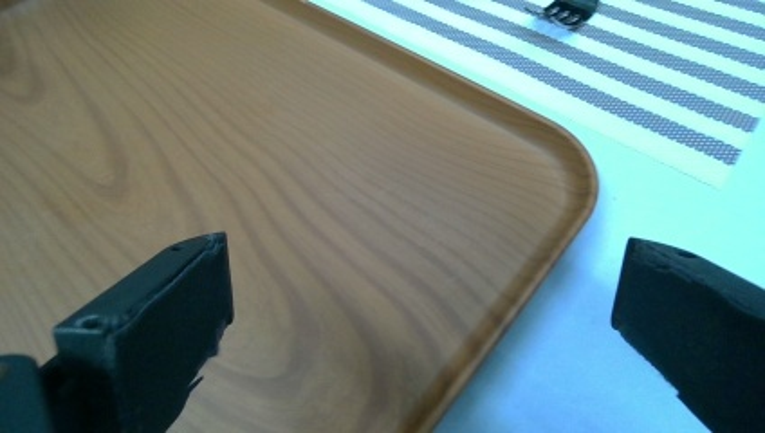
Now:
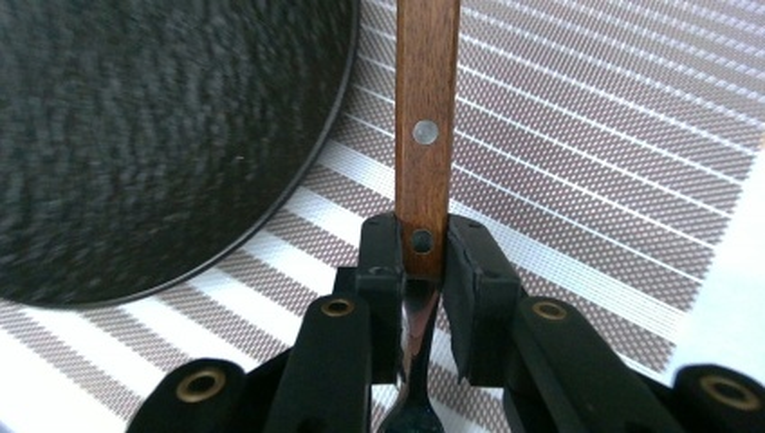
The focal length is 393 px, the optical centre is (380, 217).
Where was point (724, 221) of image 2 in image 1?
out of view
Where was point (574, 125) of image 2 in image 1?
out of view
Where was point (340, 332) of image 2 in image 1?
on the gripper
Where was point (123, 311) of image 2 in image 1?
out of view
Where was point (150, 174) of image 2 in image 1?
out of view
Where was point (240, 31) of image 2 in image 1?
out of view
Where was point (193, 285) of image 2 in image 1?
out of view
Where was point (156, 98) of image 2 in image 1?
out of view
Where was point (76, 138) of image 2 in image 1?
out of view
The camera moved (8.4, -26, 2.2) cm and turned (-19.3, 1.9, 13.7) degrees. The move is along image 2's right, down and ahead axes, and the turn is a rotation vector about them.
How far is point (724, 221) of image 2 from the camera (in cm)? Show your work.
Same point in image 1: out of view, so can't triangulate
Depth ≈ 13.7 cm
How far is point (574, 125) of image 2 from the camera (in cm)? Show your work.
Same point in image 1: out of view, so can't triangulate
Depth ≈ 15.0 cm
